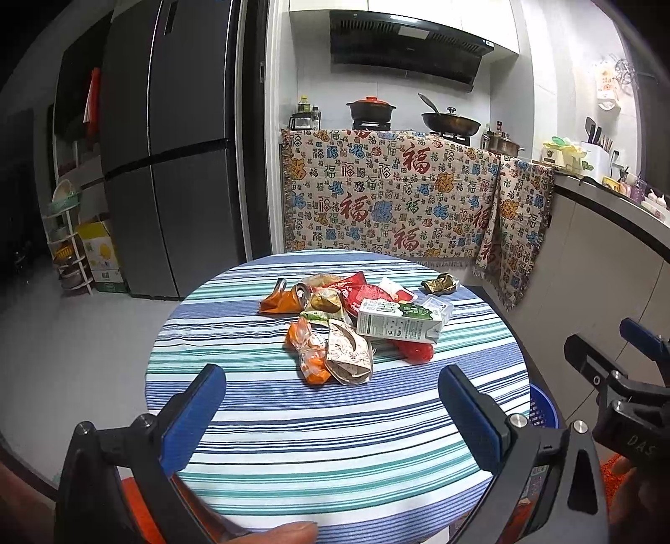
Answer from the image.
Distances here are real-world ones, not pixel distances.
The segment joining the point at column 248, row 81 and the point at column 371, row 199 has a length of 0.703 m.
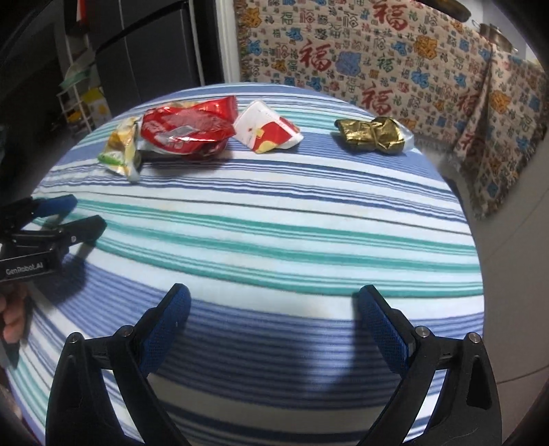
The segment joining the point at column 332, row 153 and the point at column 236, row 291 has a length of 0.159 m.
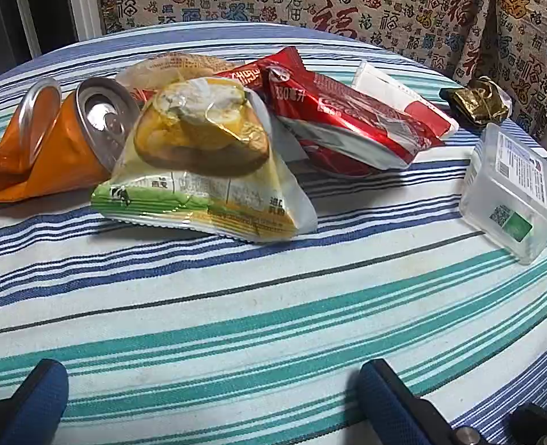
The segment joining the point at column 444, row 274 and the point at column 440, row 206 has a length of 0.048 m.
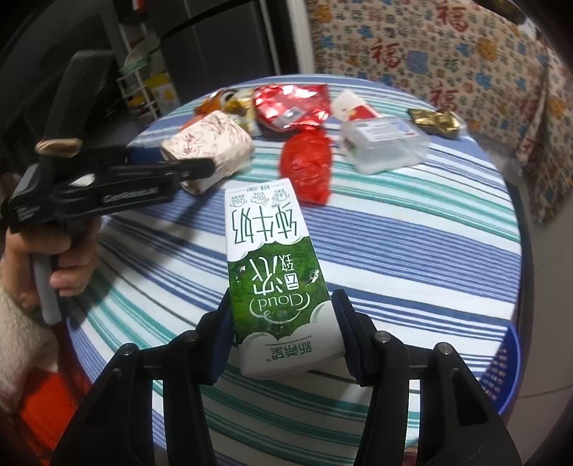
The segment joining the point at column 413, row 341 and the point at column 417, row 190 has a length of 0.135 m.
